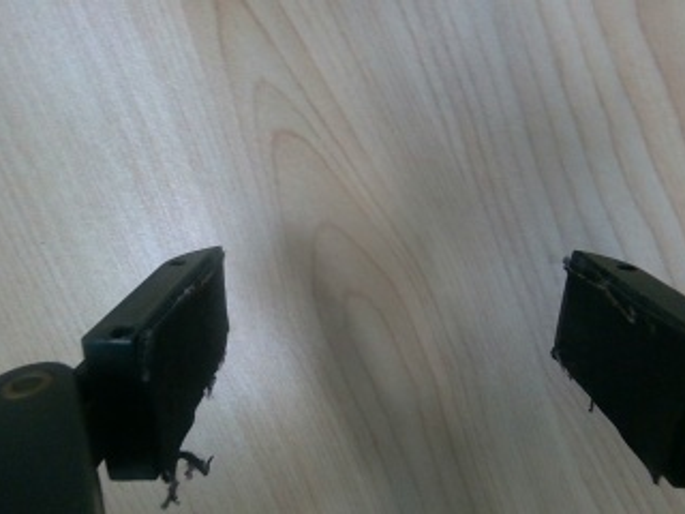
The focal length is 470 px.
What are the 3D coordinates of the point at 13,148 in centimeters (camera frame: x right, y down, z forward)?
(-9.5, -3.1, 13.4)

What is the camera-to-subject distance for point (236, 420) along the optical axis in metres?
0.14

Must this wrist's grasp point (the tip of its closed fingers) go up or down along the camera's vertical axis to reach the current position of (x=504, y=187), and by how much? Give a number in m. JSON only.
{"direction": "up", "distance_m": 0.027}

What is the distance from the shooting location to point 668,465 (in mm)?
71

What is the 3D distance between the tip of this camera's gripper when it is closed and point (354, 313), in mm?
30

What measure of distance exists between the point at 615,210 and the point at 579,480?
3.36 inches

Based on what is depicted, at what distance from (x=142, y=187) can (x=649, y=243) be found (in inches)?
6.05

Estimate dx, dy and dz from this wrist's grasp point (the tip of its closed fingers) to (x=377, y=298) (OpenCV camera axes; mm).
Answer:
(1, 6, 28)

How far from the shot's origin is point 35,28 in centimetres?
13.2

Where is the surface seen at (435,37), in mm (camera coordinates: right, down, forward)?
(27, -64, 136)

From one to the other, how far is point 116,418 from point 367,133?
10.0cm

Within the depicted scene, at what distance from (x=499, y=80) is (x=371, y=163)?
4.5 cm

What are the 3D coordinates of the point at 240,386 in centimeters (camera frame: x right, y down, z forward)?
(-3.1, 3.9, 14.0)

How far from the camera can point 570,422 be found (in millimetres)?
144

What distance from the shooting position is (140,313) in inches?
2.80

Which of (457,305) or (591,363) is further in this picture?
(457,305)

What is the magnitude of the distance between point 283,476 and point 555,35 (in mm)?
156

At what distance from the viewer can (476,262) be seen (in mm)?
140

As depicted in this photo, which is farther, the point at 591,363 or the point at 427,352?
the point at 427,352

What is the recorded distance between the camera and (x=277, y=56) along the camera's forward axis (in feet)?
0.44

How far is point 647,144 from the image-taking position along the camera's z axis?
139 millimetres

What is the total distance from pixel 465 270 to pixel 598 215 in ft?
0.14

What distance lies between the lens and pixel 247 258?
5.43 inches

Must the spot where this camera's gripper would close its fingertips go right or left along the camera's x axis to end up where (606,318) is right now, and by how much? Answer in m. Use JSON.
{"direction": "right", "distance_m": 0.039}
